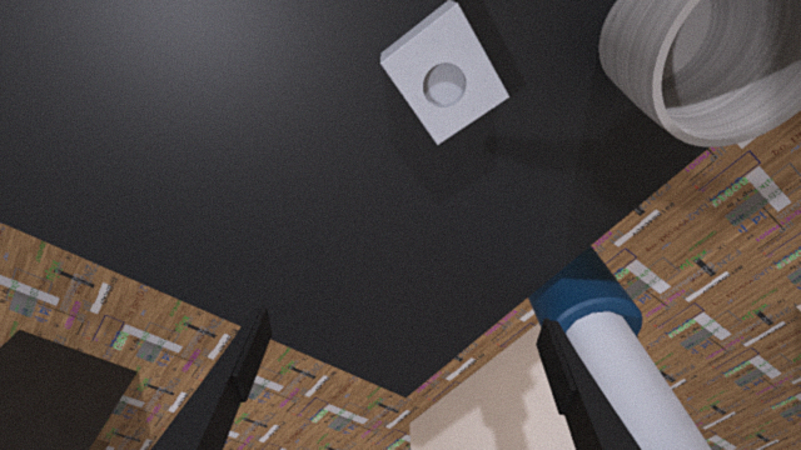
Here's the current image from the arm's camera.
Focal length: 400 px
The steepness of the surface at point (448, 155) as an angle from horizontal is 0°.
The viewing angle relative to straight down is 33°.
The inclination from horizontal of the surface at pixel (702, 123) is 84°.
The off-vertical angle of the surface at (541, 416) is 0°.
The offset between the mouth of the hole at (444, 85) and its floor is 0.7 cm.
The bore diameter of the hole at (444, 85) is 2.6 cm.
